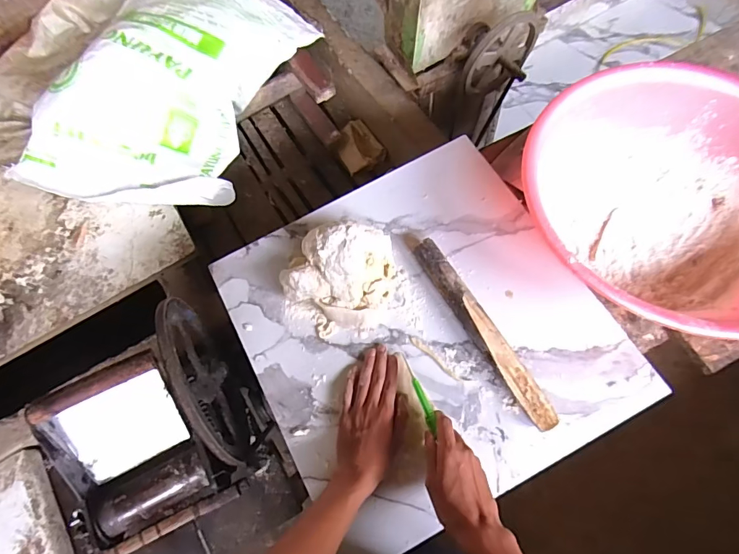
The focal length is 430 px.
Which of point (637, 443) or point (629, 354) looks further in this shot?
point (637, 443)

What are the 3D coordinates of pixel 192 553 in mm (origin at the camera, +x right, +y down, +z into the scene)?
(-308, 477, 723)

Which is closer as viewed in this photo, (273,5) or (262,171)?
(273,5)

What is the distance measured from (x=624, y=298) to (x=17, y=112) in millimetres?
1340

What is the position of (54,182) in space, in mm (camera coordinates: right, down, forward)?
(-657, -197, 853)

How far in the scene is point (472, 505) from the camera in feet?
1.575

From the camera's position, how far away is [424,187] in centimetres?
72.1

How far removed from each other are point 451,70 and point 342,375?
31.51 inches

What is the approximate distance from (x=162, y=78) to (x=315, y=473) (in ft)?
2.658

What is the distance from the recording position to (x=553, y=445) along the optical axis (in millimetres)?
586

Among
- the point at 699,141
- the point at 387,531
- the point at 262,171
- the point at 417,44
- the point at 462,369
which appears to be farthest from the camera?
the point at 262,171

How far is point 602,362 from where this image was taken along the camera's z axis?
0.628 m

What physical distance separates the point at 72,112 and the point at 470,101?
930 millimetres

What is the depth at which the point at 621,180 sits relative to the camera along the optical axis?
0.722 metres

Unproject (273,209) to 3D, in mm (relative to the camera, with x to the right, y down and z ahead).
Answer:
(-262, -180, 1141)

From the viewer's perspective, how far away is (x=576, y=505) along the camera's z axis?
4.174 ft

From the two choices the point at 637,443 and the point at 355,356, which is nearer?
the point at 355,356

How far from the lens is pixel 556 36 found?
6.081ft

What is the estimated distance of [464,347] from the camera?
2.082 ft

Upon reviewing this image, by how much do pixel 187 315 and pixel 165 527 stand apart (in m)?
0.287

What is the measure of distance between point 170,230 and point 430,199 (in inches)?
22.74

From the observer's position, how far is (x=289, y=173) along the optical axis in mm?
1185

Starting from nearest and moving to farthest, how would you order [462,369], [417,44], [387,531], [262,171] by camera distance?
[387,531] < [462,369] < [417,44] < [262,171]
